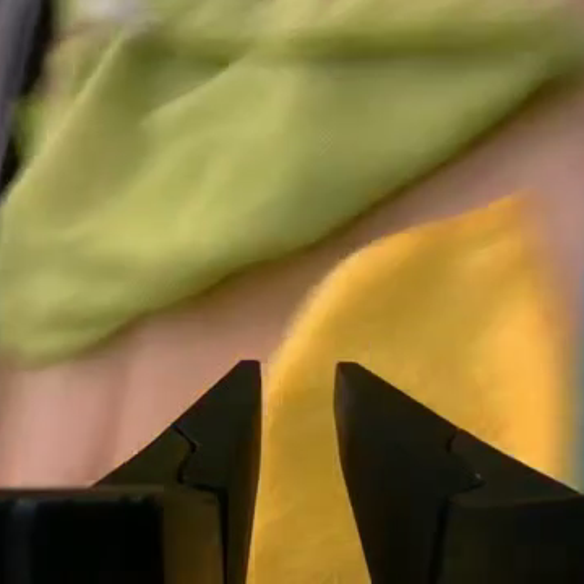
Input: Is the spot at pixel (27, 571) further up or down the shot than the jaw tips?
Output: Down
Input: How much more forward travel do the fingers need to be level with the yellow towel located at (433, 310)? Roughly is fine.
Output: 7 centimeters
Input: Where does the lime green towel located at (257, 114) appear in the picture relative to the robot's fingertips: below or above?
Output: Above
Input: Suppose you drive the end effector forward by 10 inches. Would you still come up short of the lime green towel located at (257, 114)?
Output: No
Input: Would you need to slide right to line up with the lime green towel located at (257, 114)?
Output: No
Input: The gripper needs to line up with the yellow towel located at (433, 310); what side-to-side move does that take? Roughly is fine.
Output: Right: 5 centimeters
